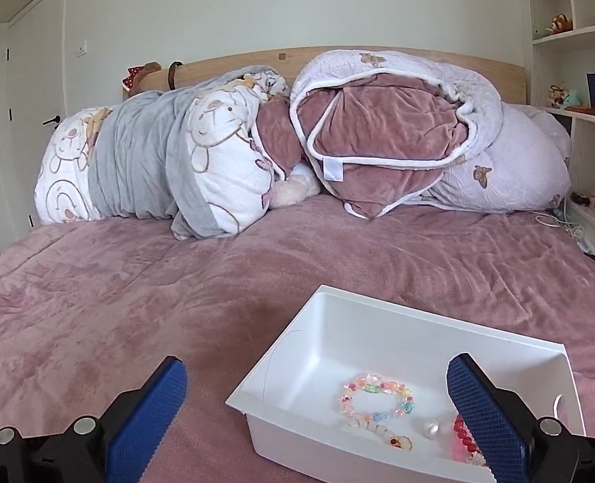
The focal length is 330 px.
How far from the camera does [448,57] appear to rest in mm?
1052

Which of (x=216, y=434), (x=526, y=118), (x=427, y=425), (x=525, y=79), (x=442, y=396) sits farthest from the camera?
(x=525, y=79)

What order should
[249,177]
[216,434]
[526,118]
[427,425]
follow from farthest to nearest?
[526,118] → [249,177] → [427,425] → [216,434]

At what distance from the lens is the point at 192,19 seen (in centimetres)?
124.3

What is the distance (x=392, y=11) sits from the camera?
1.058 meters

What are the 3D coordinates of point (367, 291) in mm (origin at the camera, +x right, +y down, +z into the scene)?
(116, 83, 526)

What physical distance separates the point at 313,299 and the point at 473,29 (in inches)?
53.57

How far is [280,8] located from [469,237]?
1217 millimetres

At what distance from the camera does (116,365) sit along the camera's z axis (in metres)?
0.337

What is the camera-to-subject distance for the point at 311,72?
78.4cm

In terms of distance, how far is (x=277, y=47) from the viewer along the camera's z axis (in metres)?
1.233

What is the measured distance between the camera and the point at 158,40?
1314mm

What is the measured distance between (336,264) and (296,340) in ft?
0.912

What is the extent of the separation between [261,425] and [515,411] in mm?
207

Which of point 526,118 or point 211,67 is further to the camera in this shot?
point 211,67

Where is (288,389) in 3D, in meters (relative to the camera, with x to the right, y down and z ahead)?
(-0.011, 0.159, 0.324)

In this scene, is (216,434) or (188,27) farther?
(188,27)

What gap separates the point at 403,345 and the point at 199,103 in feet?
2.278

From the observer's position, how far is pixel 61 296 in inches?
21.80

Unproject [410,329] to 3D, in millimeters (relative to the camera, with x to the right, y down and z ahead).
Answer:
(117, 90, 312)

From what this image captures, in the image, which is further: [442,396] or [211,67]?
[211,67]

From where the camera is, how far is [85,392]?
0.958ft

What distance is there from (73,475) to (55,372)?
42.6cm
